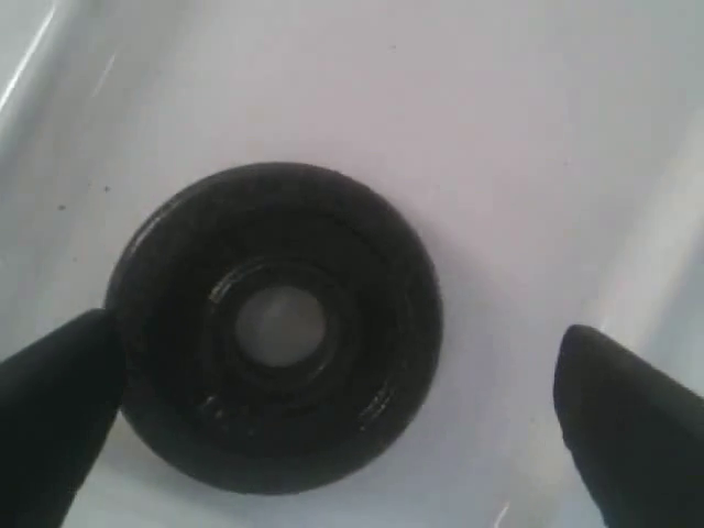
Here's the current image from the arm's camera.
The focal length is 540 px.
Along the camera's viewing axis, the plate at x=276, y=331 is 14.9cm out.
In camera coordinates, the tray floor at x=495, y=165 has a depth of 16.6cm.
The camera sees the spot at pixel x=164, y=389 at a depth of 13.9cm.
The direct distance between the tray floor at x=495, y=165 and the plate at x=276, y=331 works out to 8.2cm.
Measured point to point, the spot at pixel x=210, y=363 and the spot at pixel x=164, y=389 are 1.3cm apart.
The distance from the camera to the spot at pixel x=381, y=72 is 16.0cm.
